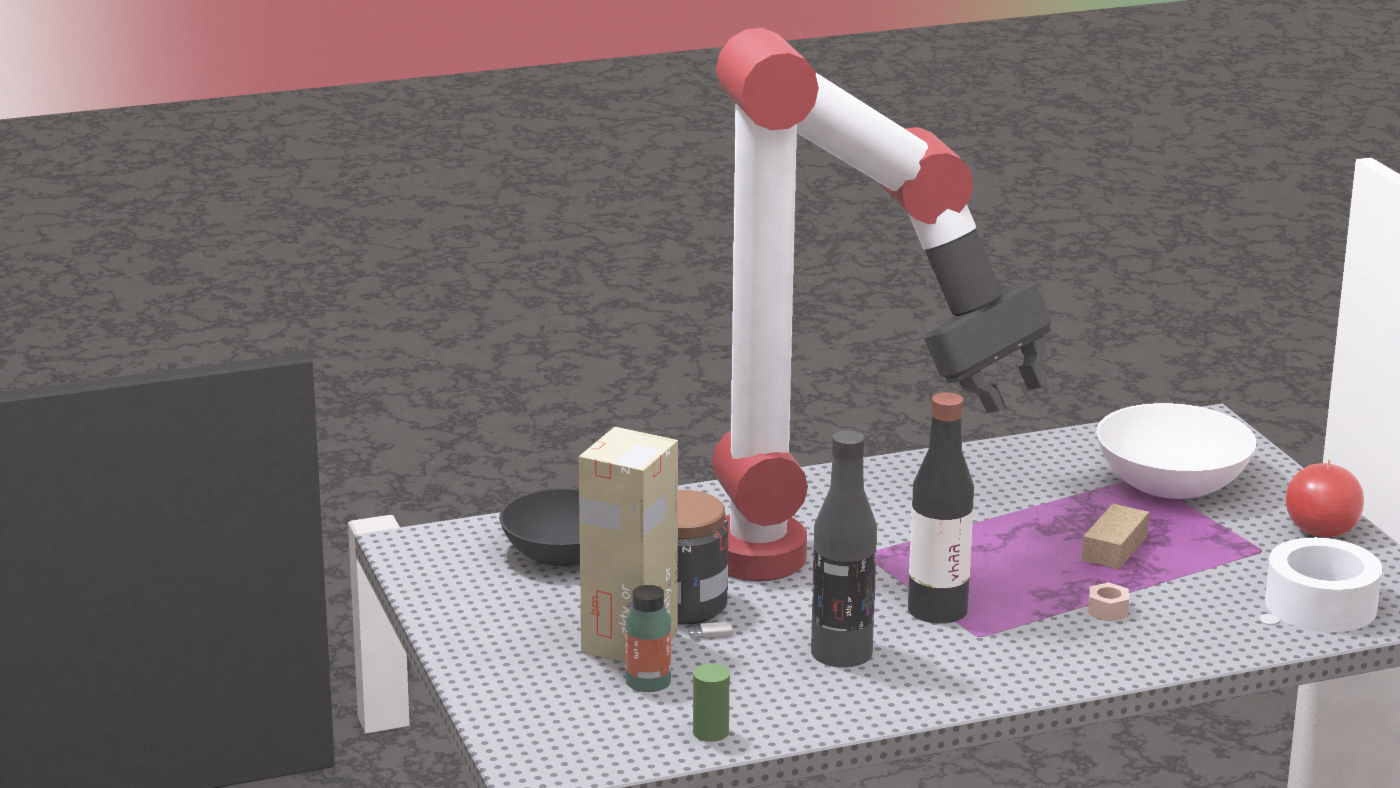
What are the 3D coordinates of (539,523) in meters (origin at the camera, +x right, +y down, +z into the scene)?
(-0.168, 0.136, 2.936)

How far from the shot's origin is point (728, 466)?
2.835 m

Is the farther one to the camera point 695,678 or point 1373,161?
point 1373,161

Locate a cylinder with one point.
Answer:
(711, 702)

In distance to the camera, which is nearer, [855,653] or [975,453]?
[855,653]

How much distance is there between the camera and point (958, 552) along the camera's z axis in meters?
2.746

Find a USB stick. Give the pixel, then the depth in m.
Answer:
[711,630], 2.741 m

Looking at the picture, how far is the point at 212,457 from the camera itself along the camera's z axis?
3964 mm

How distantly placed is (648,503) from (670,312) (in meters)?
3.251

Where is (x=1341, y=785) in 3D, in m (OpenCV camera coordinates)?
(0.783, 0.478, 3.420)

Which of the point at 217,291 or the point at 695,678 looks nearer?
the point at 695,678

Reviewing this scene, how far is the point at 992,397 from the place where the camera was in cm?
287.9

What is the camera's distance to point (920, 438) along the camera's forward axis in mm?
5314

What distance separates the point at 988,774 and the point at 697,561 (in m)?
1.611

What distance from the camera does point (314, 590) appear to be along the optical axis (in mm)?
4103

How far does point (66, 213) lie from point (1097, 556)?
399.3 cm

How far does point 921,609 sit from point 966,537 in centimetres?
8.9

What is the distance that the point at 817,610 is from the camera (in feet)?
8.812

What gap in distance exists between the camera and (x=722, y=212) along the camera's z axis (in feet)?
21.032
